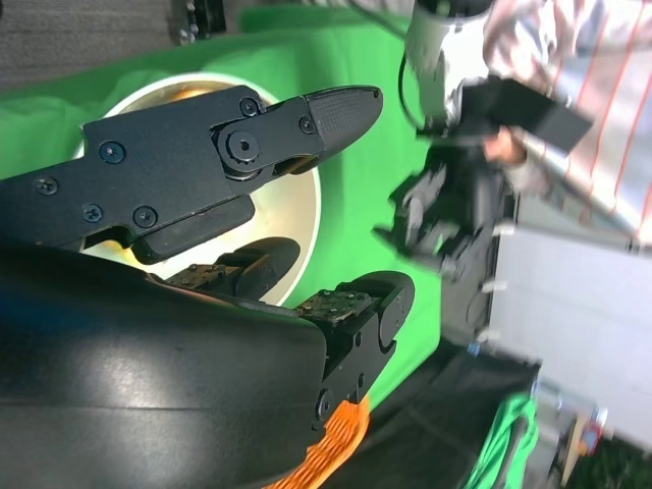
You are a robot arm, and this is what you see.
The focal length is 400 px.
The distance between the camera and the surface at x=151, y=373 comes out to 6.7 cm.
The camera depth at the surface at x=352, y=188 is 51.8 cm.
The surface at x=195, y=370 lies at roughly 7.2 cm from the camera.
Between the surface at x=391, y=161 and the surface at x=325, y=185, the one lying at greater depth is the surface at x=391, y=161.
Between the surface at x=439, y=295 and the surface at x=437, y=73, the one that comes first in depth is the surface at x=437, y=73.
